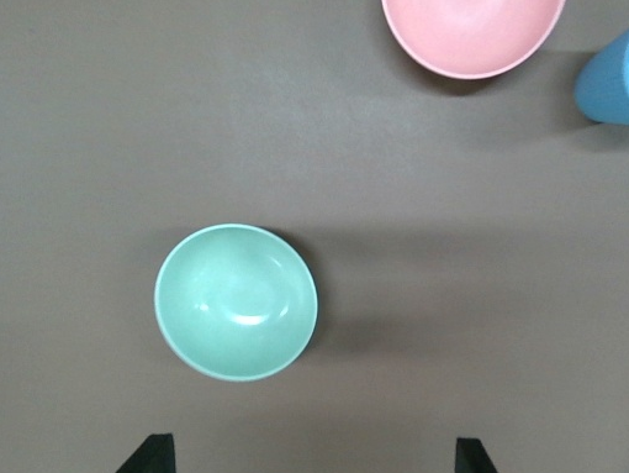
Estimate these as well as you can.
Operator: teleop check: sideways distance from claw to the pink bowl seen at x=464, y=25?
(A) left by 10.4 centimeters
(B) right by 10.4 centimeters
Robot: (B)
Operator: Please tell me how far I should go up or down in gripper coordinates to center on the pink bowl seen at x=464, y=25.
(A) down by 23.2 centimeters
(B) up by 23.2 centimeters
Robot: (B)
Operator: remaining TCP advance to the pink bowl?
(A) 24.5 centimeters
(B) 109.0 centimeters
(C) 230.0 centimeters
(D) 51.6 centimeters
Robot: (A)
